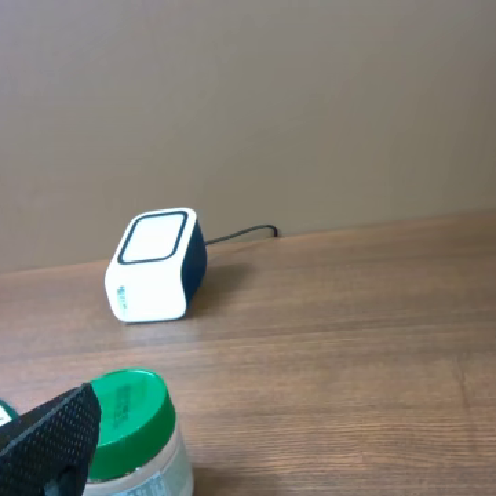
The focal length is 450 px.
With the gripper opened to 200 mm, will the white-rimmed scanner fit between the fingers? Answer in JSON.
Answer:
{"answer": true}
